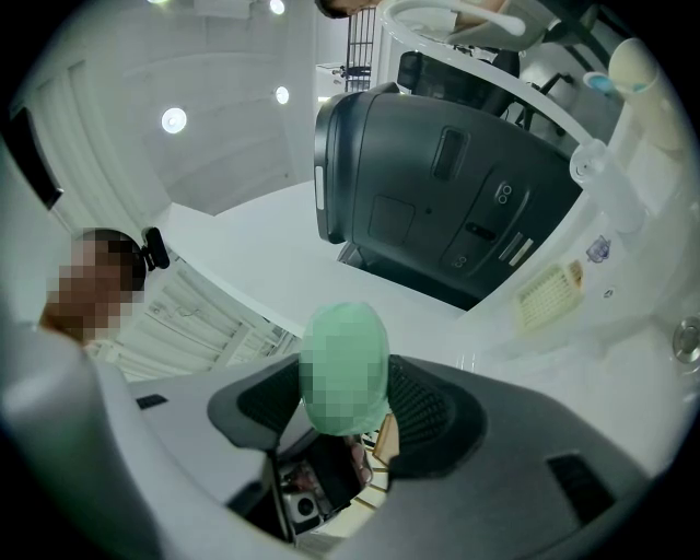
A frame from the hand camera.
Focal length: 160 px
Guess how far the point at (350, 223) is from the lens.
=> 21.4 in
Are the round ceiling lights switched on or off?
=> Switched on
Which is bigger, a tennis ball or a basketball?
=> A basketball is bigger than a tennis ball.
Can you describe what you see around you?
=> I see a bright room through a fisheye lens, with a rounded pale green object between my gripper's fingers. A large dark machine stands by a white counter, which also holds a pale bottle, a cup and a yellowish textured item. There is a person at the left, and round lights shine from the ceiling.
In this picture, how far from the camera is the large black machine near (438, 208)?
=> 15.0 in
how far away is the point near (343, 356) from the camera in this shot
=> 3.5 in
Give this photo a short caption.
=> Fisheye view of a gripper at a white counter
